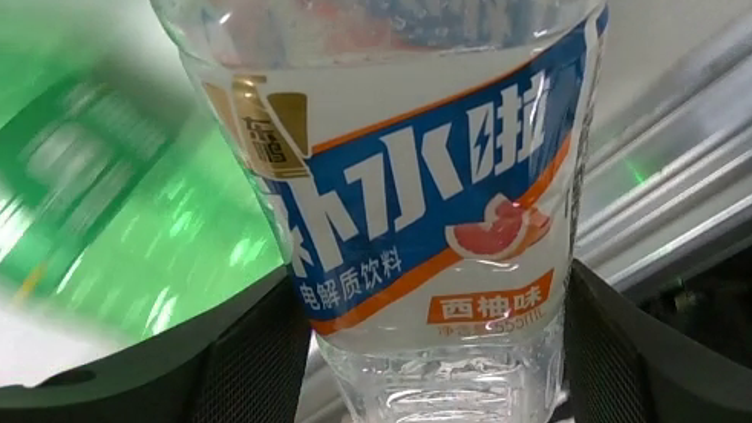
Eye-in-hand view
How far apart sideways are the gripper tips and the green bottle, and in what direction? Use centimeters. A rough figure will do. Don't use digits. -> Eight centimetres to the left
